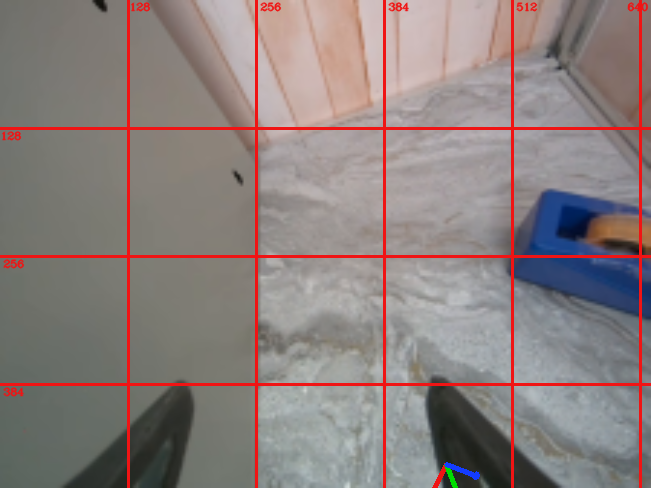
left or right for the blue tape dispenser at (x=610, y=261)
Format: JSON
{"result": "right"}
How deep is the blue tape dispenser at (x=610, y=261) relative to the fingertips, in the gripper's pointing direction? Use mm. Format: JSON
{"result_mm": 113}
